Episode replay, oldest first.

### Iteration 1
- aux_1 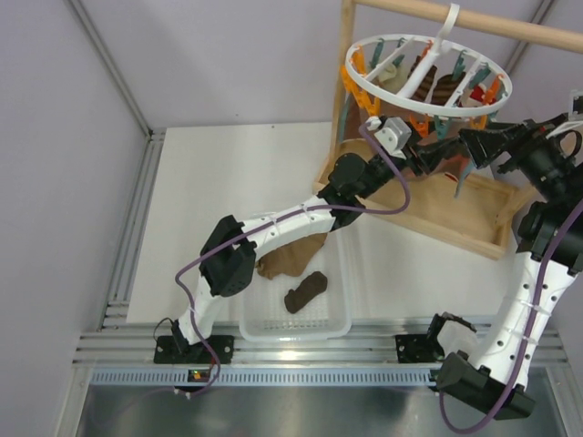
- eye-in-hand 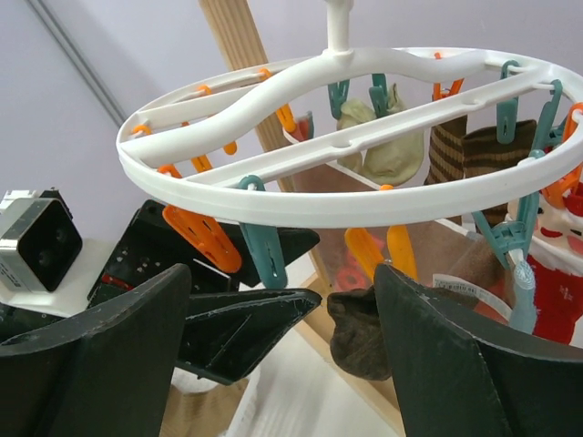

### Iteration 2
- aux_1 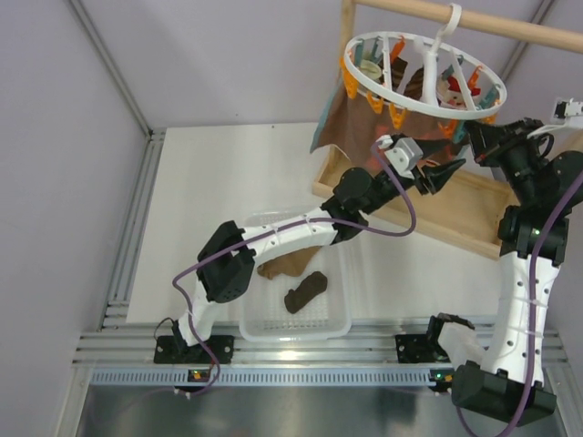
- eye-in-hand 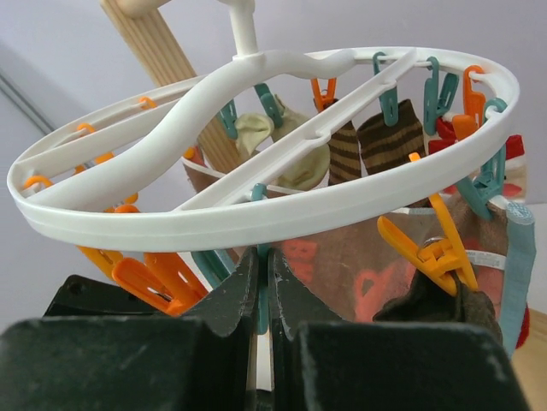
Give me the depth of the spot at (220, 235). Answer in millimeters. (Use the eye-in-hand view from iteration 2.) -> 116mm or so.
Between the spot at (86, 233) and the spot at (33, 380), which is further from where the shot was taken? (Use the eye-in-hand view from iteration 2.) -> I think the spot at (86, 233).
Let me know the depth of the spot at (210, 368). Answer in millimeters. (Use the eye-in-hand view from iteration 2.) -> It's 40mm away.
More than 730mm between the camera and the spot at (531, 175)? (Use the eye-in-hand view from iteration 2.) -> No
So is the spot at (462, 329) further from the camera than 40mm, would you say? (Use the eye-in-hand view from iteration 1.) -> Yes
